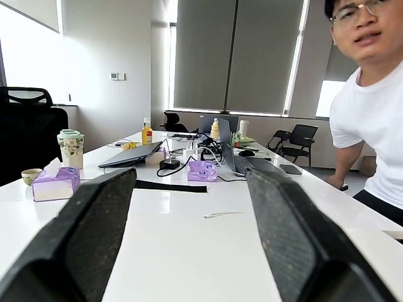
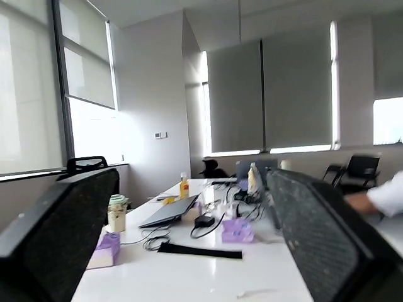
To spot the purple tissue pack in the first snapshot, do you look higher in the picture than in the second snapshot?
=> yes
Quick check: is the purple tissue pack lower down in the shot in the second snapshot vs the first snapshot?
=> yes
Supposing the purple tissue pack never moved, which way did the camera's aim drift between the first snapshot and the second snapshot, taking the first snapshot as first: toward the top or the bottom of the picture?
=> the top
